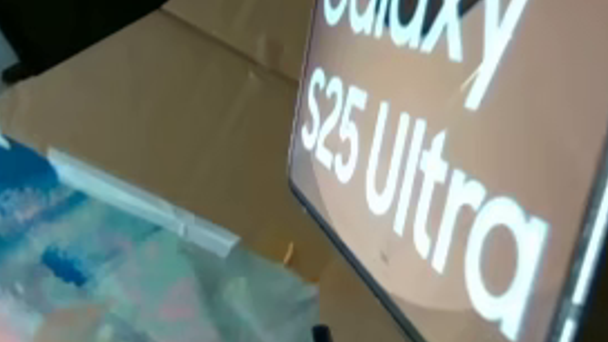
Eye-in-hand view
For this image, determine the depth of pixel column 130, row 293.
It's 0.921 metres away.

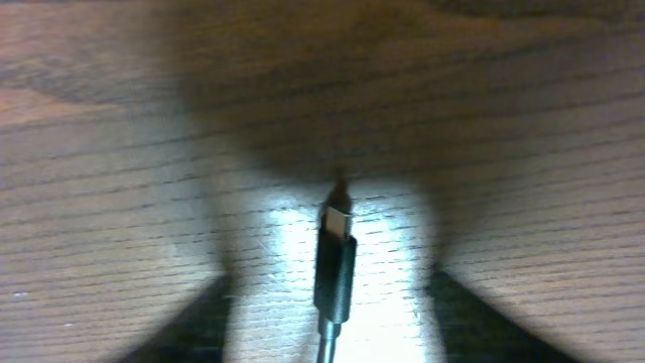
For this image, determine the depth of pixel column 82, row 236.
It's 0.091 metres away.

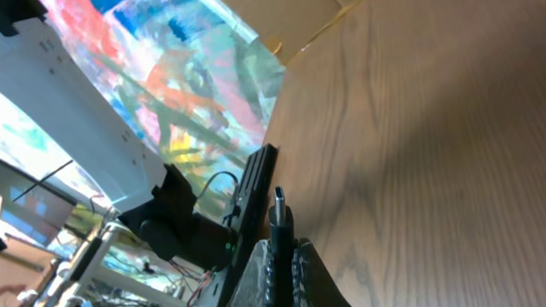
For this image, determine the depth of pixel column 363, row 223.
It's 0.294 metres away.

